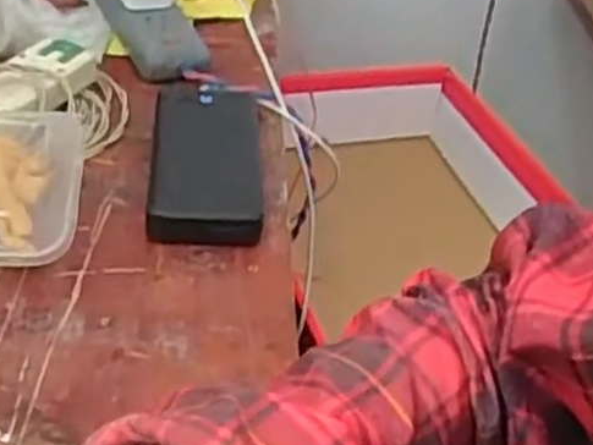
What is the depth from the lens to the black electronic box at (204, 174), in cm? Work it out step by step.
Opposite edges: (190, 85), (190, 244)
True size parallel to the image plane ≈ 11.1 cm
Size in the image = 244 − 85 = 159 px
Focal length ≈ 920 px
Depth = focal length × true size ÷ size in the image = 920 × 11.1 ÷ 159 = 64.2 cm
